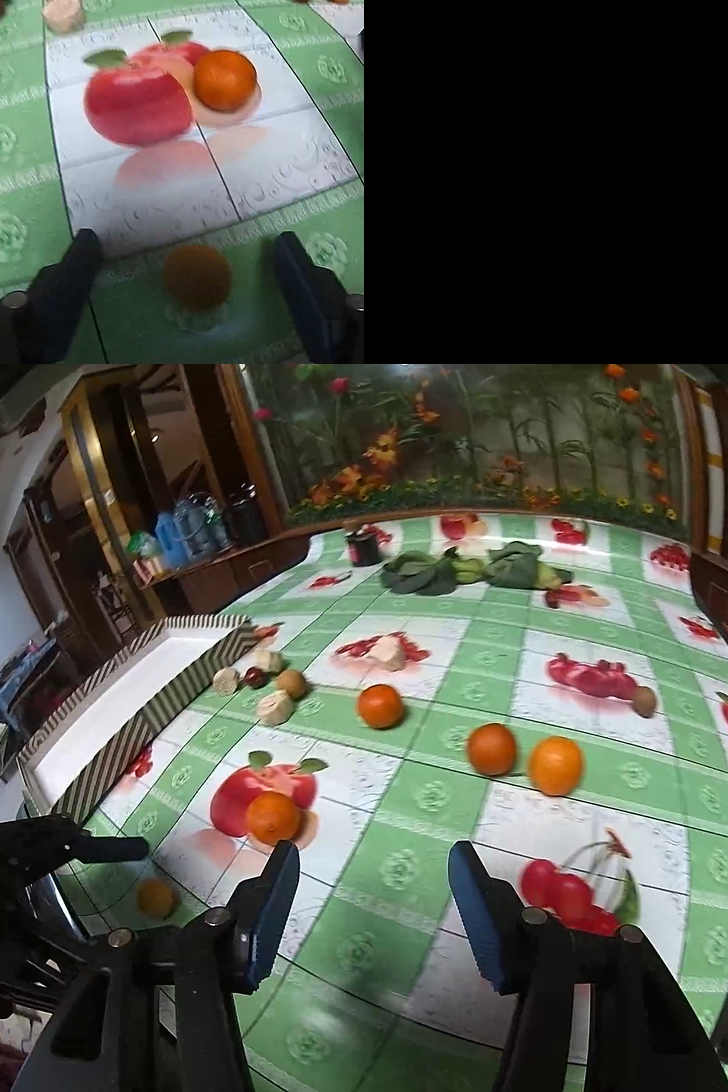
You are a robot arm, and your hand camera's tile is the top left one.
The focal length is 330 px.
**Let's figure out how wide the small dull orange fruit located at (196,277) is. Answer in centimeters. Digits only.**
2.4

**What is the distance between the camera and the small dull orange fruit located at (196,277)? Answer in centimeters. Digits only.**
10.8

